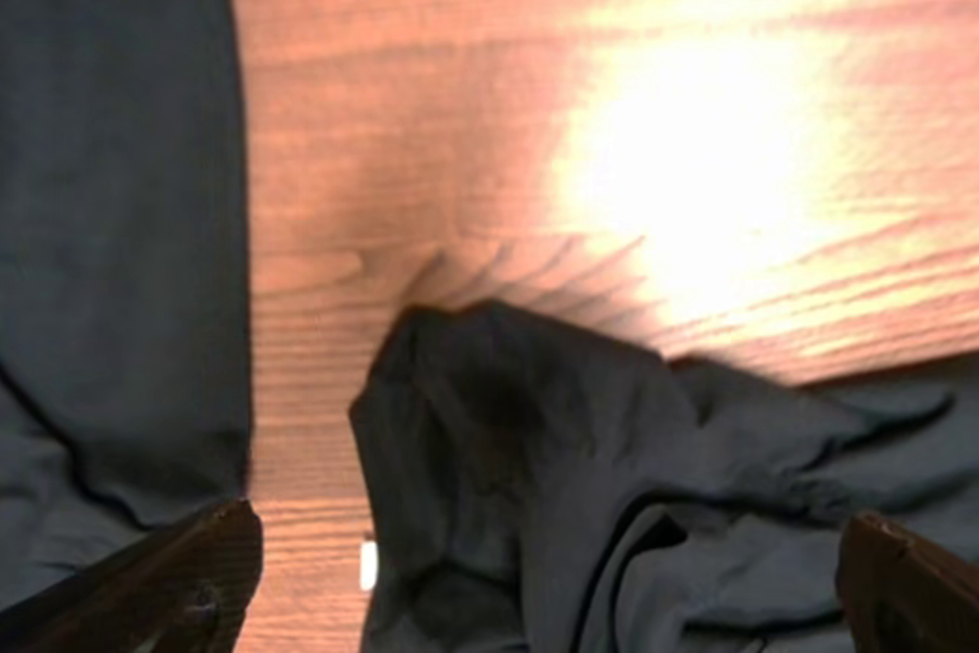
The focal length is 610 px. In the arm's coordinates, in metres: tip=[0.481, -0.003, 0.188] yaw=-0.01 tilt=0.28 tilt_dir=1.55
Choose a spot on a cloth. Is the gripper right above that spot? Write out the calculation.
Cloth: pixel (620, 491)
Where the gripper would land: (551, 319)
Error right in the picture ≈ 0.035 m
Error up in the picture ≈ -0.087 m
Picture right, in the arm's axes = (cos(yaw), sin(yaw)) = (cos(-0.01), sin(-0.01)) = (1.000, -0.010)
Picture up, in the arm's axes = (-sin(yaw), cos(yaw)) = (0.010, 1.000)
Move = error right × picture right + error up × picture up = 0.035 × (1.000, -0.010) + (-0.087) × (0.010, 1.000) = (0.034, -0.087) m
Target = tip + move = (0.481, -0.003) + (0.034, -0.087) = (0.515, -0.090) m
Distance to move = √(0.034² + (-0.087)²) = 0.093 m
Lined up (within 0.02 m)? 0.093 ≥ 0.02, so no
